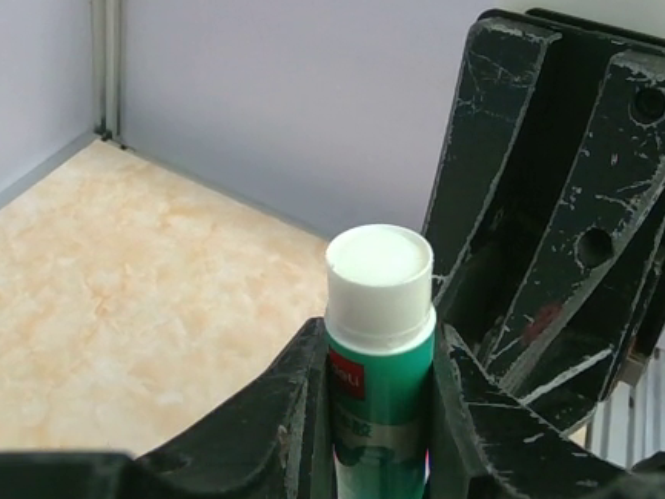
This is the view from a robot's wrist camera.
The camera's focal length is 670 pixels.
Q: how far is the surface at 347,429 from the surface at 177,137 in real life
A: Around 85.9cm
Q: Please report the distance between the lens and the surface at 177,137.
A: Around 93.5cm
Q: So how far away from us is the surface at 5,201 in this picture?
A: Around 78.6cm
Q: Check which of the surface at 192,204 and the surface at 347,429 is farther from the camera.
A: The surface at 192,204
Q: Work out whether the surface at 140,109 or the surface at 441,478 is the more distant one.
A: The surface at 140,109
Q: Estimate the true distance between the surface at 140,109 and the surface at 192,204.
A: Around 18.2cm
